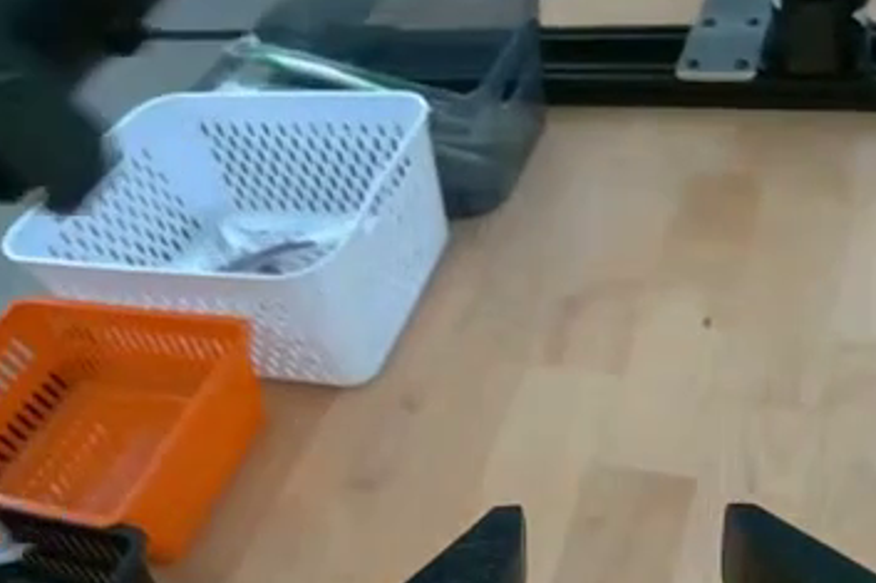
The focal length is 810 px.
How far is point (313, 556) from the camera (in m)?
0.351
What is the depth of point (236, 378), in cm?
37.0
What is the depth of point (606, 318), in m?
0.415
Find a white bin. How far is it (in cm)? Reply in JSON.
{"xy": [316, 157], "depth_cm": 47.3}
